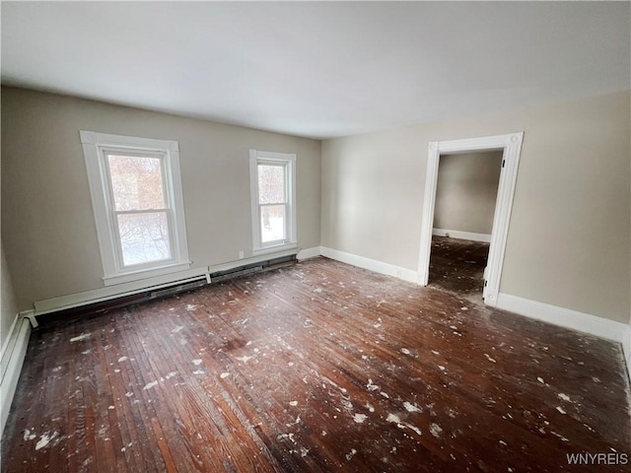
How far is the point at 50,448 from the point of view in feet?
4.60

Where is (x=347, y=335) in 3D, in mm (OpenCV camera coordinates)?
(328, 1015, 2518)

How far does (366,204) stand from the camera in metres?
4.38

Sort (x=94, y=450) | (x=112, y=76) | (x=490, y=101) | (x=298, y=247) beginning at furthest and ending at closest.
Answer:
(x=298, y=247)
(x=490, y=101)
(x=112, y=76)
(x=94, y=450)

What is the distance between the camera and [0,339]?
1893mm

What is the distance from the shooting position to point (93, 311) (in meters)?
2.90

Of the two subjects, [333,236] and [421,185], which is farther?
[333,236]

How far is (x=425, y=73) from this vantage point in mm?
1908

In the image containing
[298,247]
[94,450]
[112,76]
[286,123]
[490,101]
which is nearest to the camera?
[94,450]

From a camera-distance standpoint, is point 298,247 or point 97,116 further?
point 298,247

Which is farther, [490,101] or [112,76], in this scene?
[490,101]

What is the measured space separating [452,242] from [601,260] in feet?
13.2

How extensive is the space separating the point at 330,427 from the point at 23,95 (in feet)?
12.7

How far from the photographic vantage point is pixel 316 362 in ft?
6.99

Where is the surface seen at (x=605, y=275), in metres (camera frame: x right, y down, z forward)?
(2.86, 0.38, 2.42)

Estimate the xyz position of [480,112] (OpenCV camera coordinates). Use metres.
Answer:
(1.96, -1.47, 2.92)

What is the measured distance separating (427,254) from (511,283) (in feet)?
3.41

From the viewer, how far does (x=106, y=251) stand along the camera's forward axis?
9.54 feet

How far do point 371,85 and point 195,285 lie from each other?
342 centimetres

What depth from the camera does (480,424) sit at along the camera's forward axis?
157 cm

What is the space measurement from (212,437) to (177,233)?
265 cm

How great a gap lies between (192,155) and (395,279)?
141 inches

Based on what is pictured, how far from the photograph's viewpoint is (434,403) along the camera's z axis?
5.65 feet
